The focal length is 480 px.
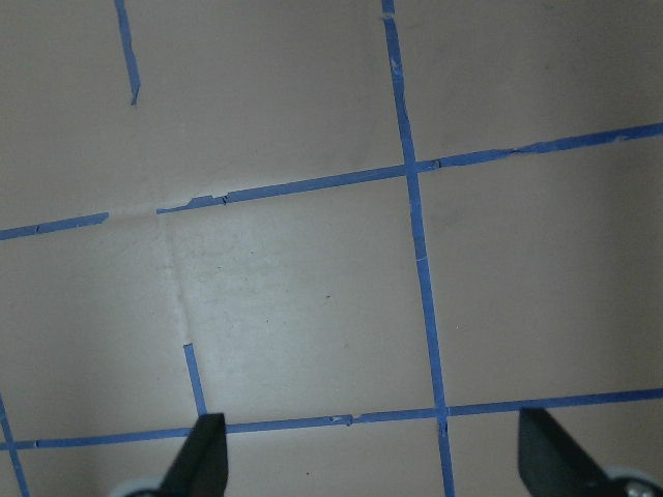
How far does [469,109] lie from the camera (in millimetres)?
423

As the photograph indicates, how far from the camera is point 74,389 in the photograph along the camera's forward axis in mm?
527

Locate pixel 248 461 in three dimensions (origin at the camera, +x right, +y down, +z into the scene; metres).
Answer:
(-0.091, 0.228, 0.515)

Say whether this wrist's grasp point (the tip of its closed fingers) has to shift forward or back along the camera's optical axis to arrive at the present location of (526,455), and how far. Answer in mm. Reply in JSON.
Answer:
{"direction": "back", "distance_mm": 21}

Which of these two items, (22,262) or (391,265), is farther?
(22,262)

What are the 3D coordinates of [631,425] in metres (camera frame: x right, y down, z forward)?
(0.282, 0.168, 0.454)

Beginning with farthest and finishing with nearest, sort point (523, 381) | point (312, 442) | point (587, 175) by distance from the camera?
point (312, 442)
point (523, 381)
point (587, 175)

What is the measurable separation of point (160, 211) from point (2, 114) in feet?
0.617

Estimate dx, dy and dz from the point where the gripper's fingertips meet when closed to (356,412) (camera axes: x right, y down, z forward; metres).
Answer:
(0.012, 0.109, 0.329)

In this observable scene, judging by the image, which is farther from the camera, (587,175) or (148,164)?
(148,164)

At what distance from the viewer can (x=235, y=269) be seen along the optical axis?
478mm

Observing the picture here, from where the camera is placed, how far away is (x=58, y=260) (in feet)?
1.645

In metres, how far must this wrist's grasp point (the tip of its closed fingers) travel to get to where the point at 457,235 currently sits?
0.310

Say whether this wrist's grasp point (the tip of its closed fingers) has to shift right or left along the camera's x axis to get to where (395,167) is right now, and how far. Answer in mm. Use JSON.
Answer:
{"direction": "right", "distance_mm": 44}

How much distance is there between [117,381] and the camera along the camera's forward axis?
51.8 centimetres

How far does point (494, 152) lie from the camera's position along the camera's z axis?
42.7 centimetres

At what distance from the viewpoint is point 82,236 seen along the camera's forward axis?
0.493 meters

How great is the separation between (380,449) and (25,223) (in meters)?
0.436

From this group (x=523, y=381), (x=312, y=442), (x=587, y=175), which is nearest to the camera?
(x=587, y=175)

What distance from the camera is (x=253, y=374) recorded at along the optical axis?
1.627 feet

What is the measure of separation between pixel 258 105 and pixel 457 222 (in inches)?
8.37

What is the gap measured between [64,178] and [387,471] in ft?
1.457

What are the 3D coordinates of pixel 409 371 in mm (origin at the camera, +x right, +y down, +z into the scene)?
(75, 121, 473)

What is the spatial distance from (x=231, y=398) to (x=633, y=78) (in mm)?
478

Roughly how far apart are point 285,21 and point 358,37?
2.67 inches

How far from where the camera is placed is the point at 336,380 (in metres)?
0.485
